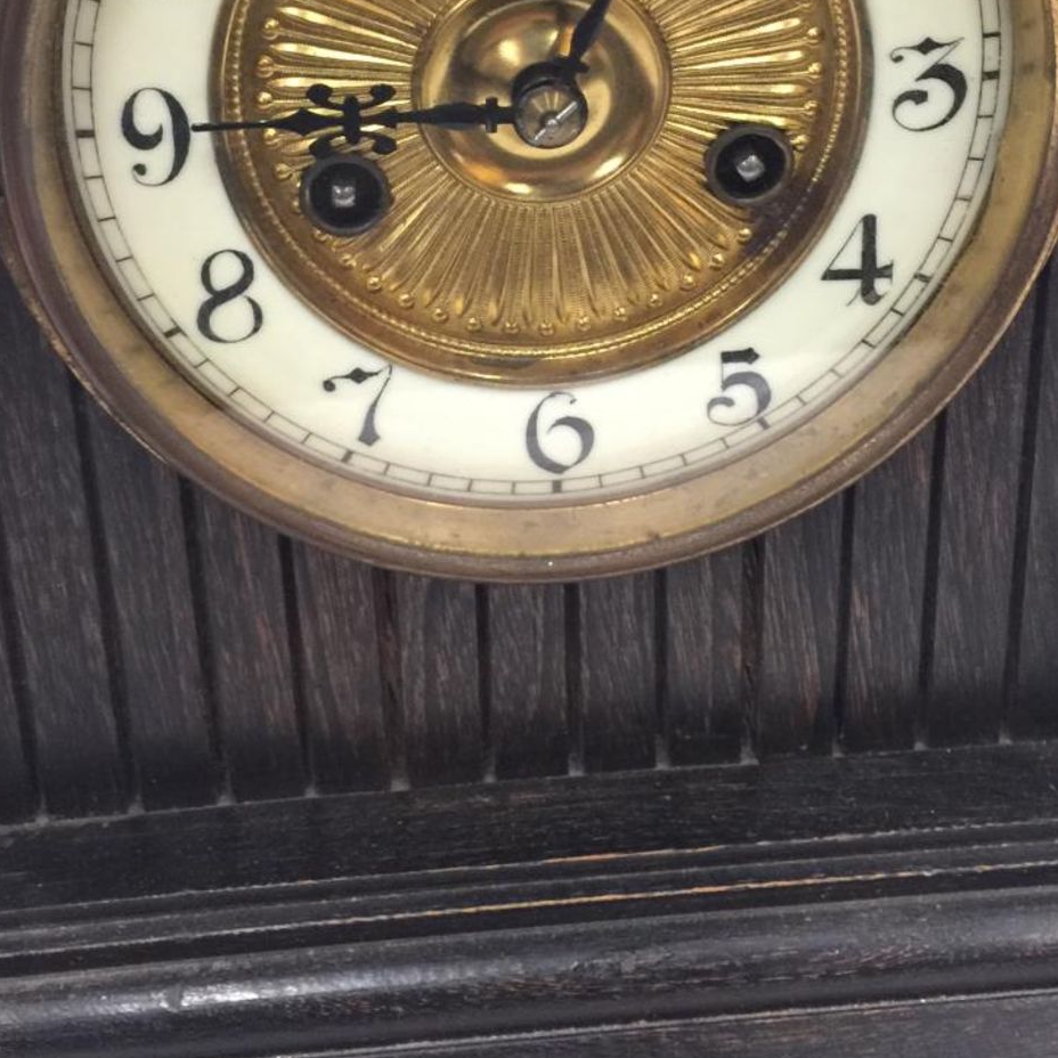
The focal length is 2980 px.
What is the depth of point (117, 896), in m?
0.47
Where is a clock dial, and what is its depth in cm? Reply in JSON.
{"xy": [536, 54], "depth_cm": 44.4}
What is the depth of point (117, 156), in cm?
44.2
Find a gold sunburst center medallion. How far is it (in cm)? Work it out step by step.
Position in the image: (502, 3)
Opposite edges: (226, 139), (856, 13)
Size in the image = √((856 − 226)² + (139 − 13)²) = 642 px
True size ≈ 9.6 cm
Depth = focal length × true size / size in the image = 2980 × 9.6 / 642 = 44.6 cm
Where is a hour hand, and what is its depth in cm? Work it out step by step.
Position in the image: (368, 120)
Opposite edges: (190, 127), (512, 113)
Size in the image = √((512 − 190)² + (127 − 113)²) = 322 px
True size ≈ 4.8 cm
Depth = focal length × true size / size in the image = 2980 × 4.8 / 322 = 44.4 cm
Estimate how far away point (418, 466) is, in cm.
46.5
